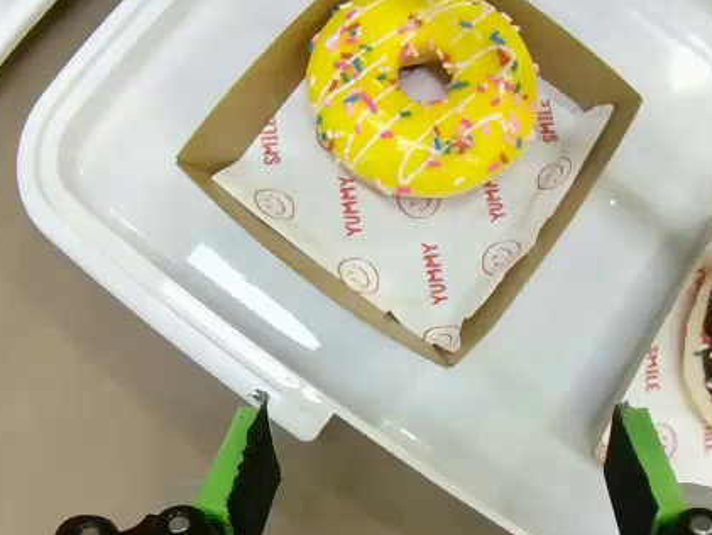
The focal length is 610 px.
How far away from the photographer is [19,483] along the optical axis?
0.780 feet

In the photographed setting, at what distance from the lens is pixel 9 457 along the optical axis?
9.41 inches

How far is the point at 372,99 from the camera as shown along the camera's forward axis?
0.737 feet

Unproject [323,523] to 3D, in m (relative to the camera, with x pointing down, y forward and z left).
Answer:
(0.105, 0.238, 0.015)

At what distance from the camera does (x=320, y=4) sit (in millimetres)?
233

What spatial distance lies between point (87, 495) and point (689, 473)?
268mm

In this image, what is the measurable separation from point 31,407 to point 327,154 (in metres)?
0.17

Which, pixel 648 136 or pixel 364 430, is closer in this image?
pixel 364 430

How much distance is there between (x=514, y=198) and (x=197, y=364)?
0.15 metres

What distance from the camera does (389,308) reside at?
239 millimetres

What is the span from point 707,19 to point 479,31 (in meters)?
0.14

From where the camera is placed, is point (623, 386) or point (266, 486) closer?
point (266, 486)

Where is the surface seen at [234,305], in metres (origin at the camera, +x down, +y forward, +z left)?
(0.015, 0.237, 0.048)

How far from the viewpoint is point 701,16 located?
268 mm

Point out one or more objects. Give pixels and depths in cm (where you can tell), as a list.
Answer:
- yellow sprinkled donut [421,88]
- open cardboard box [290,46]: 23.6 cm
- brown tabletop [4,408]: 24.2 cm
- white tray [122,214]: 23.9 cm

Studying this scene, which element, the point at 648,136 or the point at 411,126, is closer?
the point at 411,126

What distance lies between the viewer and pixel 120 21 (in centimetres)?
24.2

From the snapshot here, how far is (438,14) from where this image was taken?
232 millimetres
